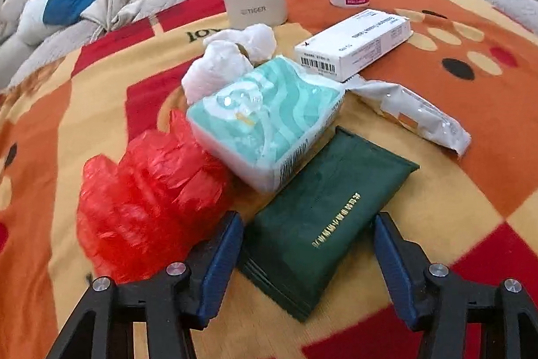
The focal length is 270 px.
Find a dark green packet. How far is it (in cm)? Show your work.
Location: (323, 222)
Edge pixels: (283, 188), (356, 241)
Apparent span = √((356 - 283)² + (241 - 188)²) = 90 px
Physical span ≈ 4.2 cm
Depth = focal length · physical span / apparent span = 270 · 4.2 / 90 = 12.6 cm
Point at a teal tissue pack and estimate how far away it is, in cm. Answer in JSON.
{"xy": [266, 122], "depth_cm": 12.4}
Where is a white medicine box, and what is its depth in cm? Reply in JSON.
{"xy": [354, 43], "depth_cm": 17.9}
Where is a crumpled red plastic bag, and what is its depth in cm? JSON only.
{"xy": [148, 200], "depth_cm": 8.3}
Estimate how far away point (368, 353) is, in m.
0.086
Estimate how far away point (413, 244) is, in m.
0.091
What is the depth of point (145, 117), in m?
0.178
